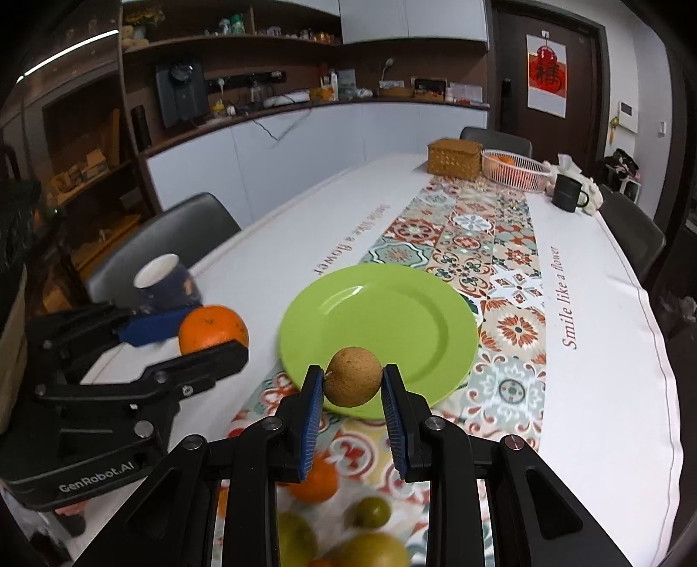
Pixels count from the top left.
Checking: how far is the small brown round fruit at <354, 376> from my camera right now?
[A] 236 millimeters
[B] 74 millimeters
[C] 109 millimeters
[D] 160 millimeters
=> [C]
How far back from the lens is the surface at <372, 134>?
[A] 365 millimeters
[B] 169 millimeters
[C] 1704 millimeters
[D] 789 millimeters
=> [C]
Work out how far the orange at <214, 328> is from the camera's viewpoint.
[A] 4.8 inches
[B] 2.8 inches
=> [A]
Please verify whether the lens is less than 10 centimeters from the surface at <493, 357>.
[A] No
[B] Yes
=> [A]
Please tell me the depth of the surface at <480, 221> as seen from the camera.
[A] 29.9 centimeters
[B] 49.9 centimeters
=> [B]
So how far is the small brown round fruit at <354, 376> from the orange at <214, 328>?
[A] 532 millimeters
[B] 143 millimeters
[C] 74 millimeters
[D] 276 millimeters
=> [C]
